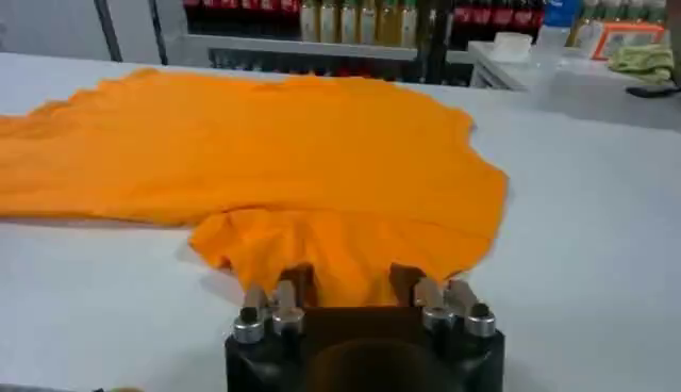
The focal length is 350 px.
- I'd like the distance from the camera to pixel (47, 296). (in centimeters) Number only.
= 18.1
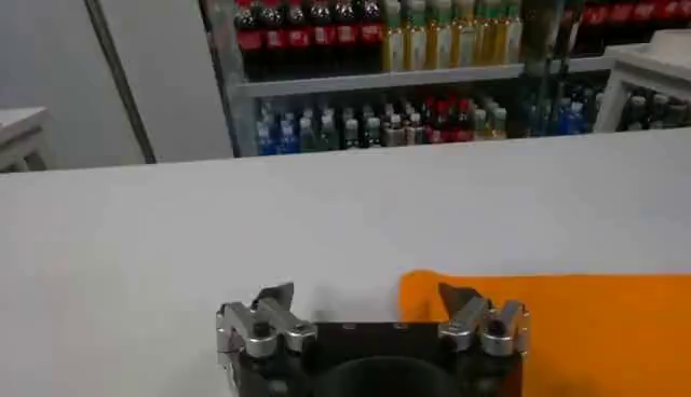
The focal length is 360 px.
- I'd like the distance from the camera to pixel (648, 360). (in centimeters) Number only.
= 19.8
